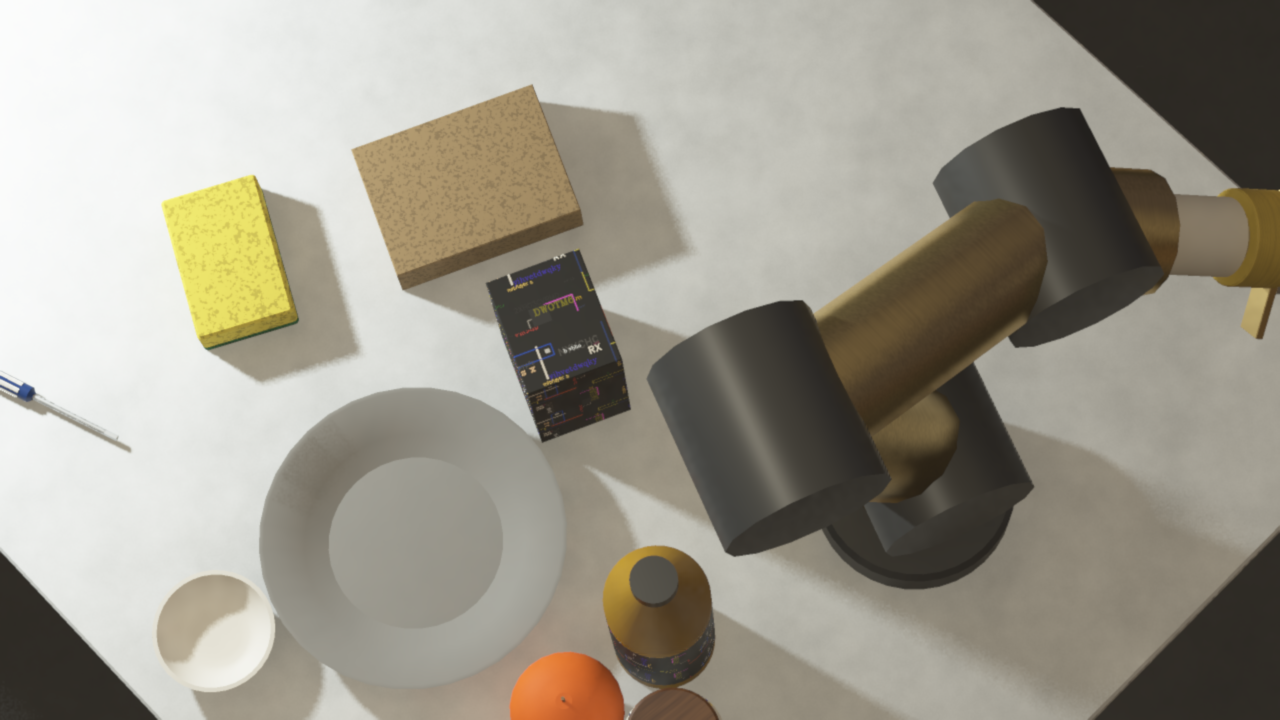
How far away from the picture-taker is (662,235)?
2.131 metres

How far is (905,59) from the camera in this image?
215.9cm

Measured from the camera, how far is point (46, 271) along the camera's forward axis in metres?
2.142

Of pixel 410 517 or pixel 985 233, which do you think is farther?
pixel 410 517

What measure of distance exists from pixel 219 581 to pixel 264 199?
276 mm

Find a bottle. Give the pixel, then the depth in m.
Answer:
(660, 616), 1.888 m

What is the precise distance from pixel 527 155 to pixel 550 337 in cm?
18.6

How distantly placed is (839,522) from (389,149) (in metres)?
0.410

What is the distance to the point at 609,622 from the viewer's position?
1.918 m

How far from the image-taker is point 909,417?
1820 mm

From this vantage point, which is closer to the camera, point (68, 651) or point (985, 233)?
point (985, 233)

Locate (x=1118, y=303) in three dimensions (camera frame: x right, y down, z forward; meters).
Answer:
(0.295, -0.035, 1.876)

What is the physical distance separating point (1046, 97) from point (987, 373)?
0.207 meters

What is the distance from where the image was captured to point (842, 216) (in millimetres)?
2129

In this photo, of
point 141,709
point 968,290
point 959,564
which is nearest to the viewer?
point 968,290

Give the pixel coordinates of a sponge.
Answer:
(229, 262)

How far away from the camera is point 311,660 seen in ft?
6.751

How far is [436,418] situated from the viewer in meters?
2.085

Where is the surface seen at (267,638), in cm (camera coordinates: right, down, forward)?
(-25.1, 18.8, 204.7)
